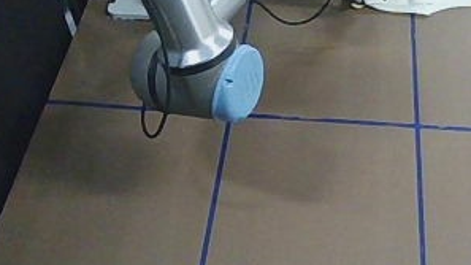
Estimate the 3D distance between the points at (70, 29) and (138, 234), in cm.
61.1
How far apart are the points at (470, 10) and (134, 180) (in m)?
0.89
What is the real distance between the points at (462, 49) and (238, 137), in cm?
56.1
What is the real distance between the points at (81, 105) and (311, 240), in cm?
58.4
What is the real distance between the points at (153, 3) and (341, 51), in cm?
65.5
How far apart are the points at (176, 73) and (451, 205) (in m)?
0.59
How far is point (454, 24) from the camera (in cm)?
140.8
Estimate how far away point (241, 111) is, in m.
0.88
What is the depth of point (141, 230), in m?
1.09
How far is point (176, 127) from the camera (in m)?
1.23
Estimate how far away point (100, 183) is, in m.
1.16
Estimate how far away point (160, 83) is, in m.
0.88
